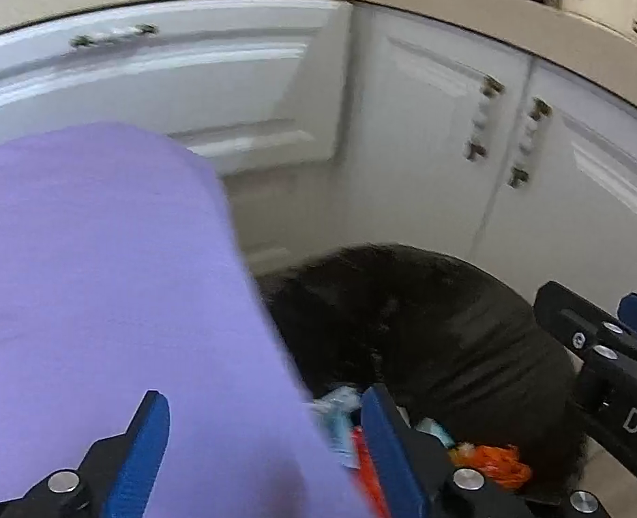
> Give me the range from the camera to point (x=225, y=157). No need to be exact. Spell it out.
Seventy centimetres.
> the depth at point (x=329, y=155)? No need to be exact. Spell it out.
Eighty-one centimetres.
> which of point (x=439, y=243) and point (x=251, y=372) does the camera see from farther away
Point (x=439, y=243).
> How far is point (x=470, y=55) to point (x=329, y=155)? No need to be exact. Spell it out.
Thirty-eight centimetres.
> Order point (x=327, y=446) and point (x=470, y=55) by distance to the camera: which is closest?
Point (x=327, y=446).
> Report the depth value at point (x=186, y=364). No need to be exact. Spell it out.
Sixteen centimetres.
